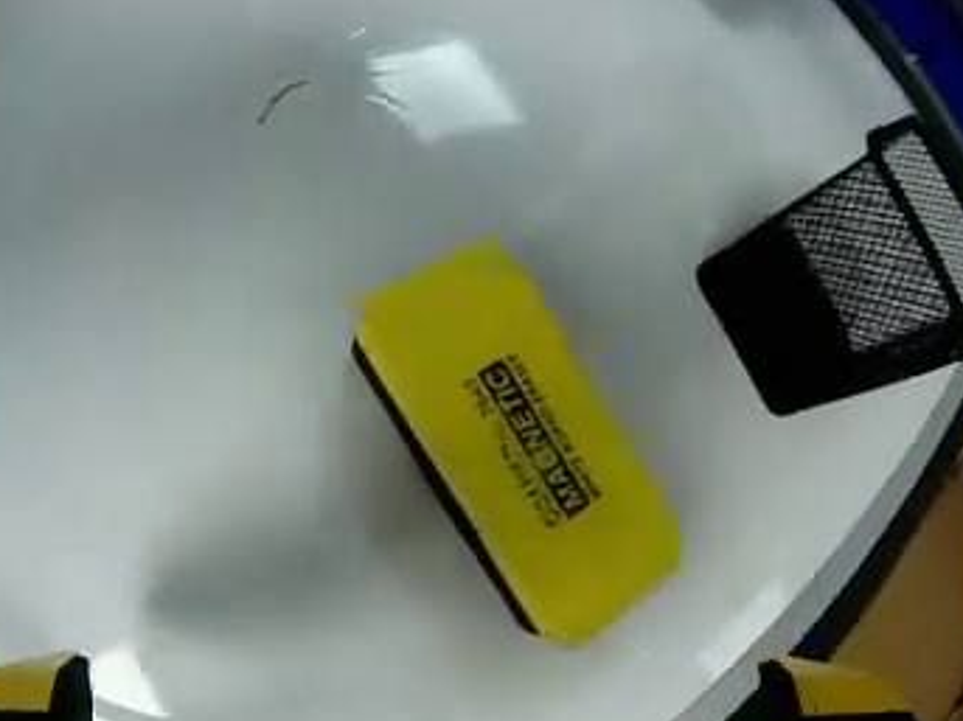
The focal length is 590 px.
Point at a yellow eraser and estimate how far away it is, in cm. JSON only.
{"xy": [475, 371], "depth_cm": 15.5}
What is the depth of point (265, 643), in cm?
15.1
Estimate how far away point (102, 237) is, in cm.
16.4
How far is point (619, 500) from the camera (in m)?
0.154
